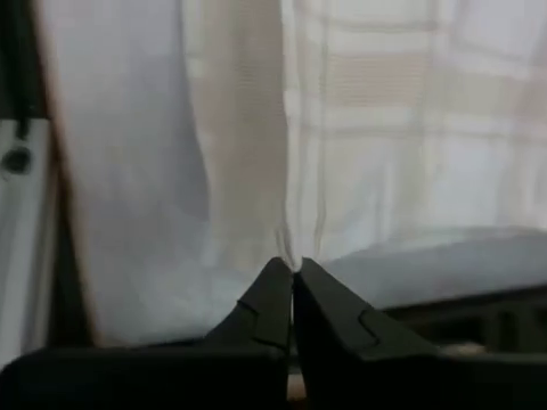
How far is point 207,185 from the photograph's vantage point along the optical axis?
0.528 feet

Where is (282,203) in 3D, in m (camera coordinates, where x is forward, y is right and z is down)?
(0.171, 0.004, -0.001)

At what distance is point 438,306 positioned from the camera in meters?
0.202

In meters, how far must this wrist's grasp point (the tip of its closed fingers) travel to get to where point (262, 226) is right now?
0.064

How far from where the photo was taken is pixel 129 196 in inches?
6.06

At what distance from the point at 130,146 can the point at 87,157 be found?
0.018m

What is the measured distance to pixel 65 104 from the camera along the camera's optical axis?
0.138m

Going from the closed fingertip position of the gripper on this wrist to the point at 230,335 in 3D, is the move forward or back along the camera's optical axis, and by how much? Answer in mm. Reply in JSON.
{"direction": "back", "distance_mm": 49}

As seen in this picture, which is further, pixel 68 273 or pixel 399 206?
pixel 399 206

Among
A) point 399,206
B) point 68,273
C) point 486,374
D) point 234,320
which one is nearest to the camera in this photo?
point 486,374

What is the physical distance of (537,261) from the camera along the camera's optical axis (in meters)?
0.220

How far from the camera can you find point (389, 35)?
16.1cm

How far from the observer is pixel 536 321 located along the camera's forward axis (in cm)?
20.8

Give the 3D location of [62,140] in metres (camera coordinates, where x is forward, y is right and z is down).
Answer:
(0.141, -0.084, -0.026)

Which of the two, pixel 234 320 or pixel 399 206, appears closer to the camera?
pixel 234 320

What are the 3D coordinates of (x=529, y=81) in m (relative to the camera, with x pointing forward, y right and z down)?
(0.186, 0.126, -0.061)

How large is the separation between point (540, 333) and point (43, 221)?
10.09 inches

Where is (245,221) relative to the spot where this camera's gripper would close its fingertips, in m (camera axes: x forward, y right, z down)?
(0.060, -0.019, -0.011)

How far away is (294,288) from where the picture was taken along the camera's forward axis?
87 millimetres

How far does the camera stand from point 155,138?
150 mm

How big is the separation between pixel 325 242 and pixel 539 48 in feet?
0.457

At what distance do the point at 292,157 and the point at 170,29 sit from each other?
0.072 meters

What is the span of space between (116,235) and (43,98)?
0.200 feet

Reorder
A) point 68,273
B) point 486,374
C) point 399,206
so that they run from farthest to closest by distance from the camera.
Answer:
point 399,206 > point 68,273 > point 486,374

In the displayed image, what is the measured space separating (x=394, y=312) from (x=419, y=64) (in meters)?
0.123

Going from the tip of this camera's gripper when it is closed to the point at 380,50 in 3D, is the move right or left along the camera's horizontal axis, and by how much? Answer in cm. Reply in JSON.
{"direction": "right", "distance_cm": 4.1}
